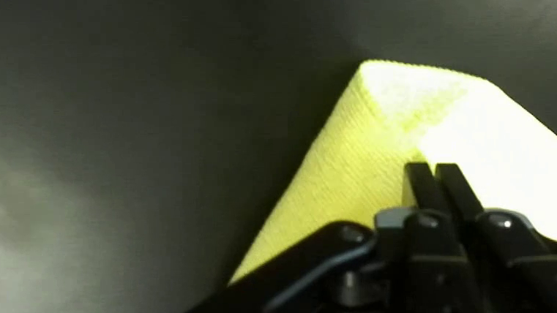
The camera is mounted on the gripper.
Pick the nearer of pixel x=197, y=262 and pixel x=143, y=86.

pixel x=143, y=86

Now determine: pixel x=31, y=249 or the towel at x=334, y=172, which is farther from the camera?

pixel x=31, y=249

What's the 3D distance the towel at x=334, y=172 to pixel x=197, y=262, in millimetres?

80 mm

